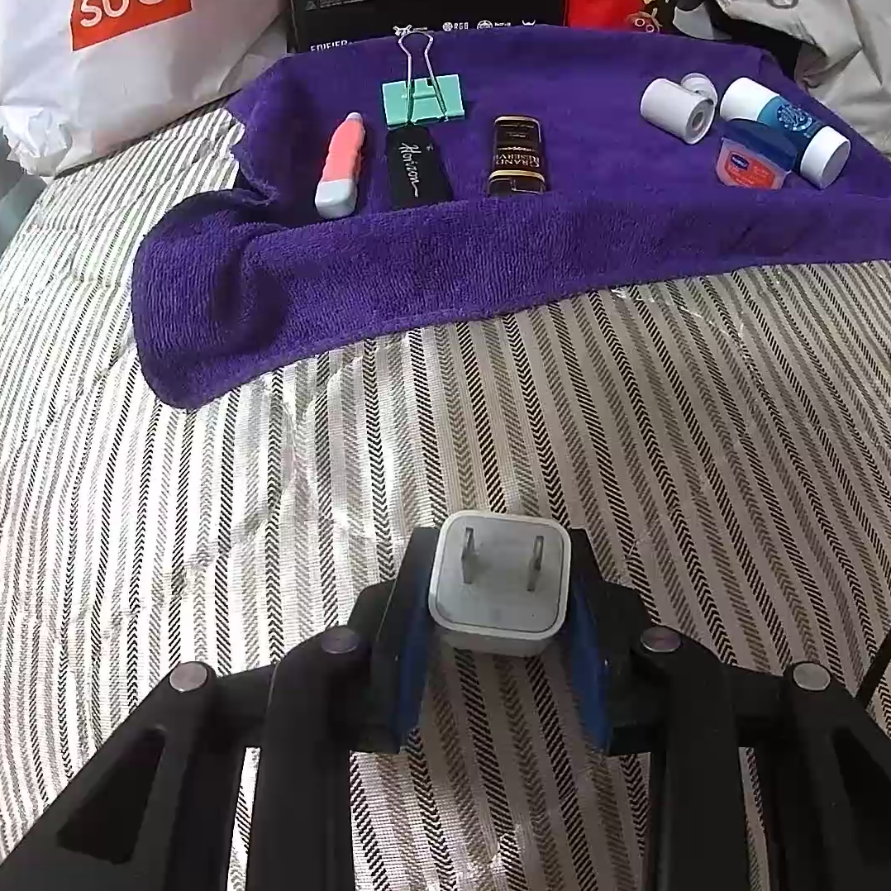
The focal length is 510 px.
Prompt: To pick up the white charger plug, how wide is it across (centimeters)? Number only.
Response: 3

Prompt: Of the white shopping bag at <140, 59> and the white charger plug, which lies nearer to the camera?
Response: white charger plug

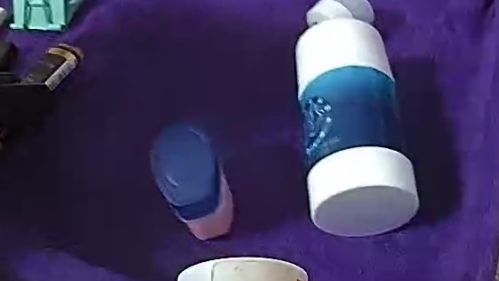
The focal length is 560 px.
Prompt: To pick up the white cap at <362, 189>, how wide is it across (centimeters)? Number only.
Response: 3

